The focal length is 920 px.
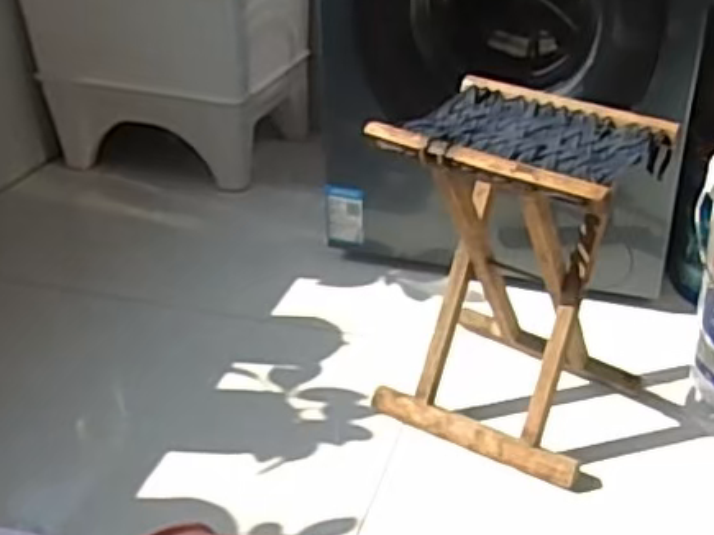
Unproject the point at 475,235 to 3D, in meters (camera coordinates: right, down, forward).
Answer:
(0.156, -0.042, 1.191)

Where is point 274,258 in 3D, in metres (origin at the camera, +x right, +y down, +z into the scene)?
(-0.135, -0.016, 1.650)

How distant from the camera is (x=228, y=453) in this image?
1.232 m

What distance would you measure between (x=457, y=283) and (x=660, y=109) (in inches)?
15.87

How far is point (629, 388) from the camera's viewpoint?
51.11 inches

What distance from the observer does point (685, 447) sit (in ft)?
3.932

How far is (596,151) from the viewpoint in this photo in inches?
41.95

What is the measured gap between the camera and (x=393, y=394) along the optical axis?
1.281m

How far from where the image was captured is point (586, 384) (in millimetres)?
1319

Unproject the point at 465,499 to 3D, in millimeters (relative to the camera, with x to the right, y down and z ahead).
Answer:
(136, 289, 1138)

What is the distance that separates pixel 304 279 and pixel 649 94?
25.59 inches

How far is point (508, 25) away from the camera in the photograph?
159.7 centimetres

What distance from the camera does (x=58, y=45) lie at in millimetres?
1882

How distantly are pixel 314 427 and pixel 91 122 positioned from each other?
3.193 feet

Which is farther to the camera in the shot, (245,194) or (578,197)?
(245,194)

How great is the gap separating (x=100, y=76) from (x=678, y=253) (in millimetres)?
1155

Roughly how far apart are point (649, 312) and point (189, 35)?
98.3 cm

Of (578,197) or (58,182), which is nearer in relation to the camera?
(578,197)

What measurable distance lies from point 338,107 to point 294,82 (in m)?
0.527

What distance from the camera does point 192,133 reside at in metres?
1.897
